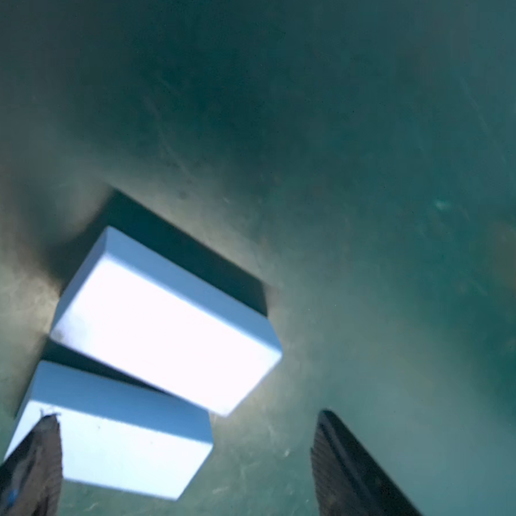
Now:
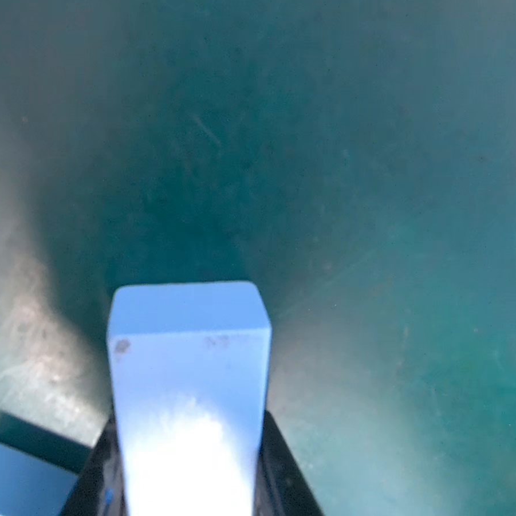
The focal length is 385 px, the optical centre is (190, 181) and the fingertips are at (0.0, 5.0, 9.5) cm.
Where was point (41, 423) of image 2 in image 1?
[72, 345]
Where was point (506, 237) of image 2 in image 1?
[408, 135]
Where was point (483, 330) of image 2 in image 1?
[407, 211]
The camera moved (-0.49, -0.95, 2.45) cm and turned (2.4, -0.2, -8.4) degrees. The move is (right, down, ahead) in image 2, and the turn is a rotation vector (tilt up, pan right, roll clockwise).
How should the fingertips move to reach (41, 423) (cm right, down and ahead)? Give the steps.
Same point in image 1: (72, 345)
Lens distortion: small
Corrected for the turn = (72, 345) rotated by (-2.4, 0.2, 8.4) degrees = (47, 345)
Parallax in y = 345 − 423 = -78 px
Pixels from centre = 345 − 181 = 164 px
Depth = (focal length × move down − pixels from centre × move ahead) / parallax = (385 × (-0.95) − 164 × 2.45) / (-78) = (-365.75 − 401.8) / (-78) = -767.55 / (-78) = 9.8 cm
Right of the camera ≈ -3.8 cm
Down from the camera ≈ 5.8 cm
Offset = (right, down, depth) − fingertips = (-3.8, 5.8, 9.8) − (0.0, 5.0, 9.5) = (-3.8, 0.8, 0.3) cm
Between the fingers? maybe
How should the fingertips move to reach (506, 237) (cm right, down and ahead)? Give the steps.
Same point in image 1: (408, 135)
Lens distortion: small
Corrected for the turn = (408, 135) rotated by (-2.4, 0.2, 8.4) degrees = (412, 184)
Parallax in x = 412 − 506 = -94 px
Pixels from centre = 412 − 190 = 222 px
Depth = (focal length × move right − pixels from centre × move ahead) / parallax = (385 × (-0.49) − 222 × 2.45) / (-94) = (-188.65 − 543.9) / (-94) = -732.55 / (-94) = 7.8 cm
Right of the camera = (x − centre x) × depth / focal length = (506 − 190) × 7.8 / 385 = 6.4 cm
Down from the camera = (y − centre y) × depth / focal length = (237 − 181) × 7.8 / 385 = 1.1 cm
Offset = (right, down, depth) − fingertips = (6.4, 1.1, 7.8) − (0.0, 5.0, 9.5) = (6.4, -3.9, -1.7) cm
Between the fingers? no
